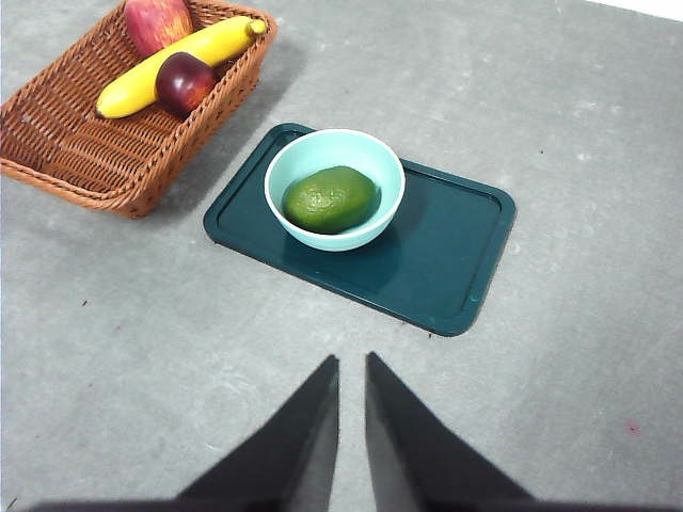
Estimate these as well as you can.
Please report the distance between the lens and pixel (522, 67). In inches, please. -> 22.6 inches
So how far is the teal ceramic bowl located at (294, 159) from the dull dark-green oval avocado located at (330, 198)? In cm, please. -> 5.8 centimetres
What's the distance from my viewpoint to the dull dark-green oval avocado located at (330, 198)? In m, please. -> 0.413 metres
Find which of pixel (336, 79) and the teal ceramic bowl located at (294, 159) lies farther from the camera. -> Pixel (336, 79)
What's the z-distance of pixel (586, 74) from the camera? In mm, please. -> 565 millimetres
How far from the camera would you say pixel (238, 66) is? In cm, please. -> 49.4 centimetres
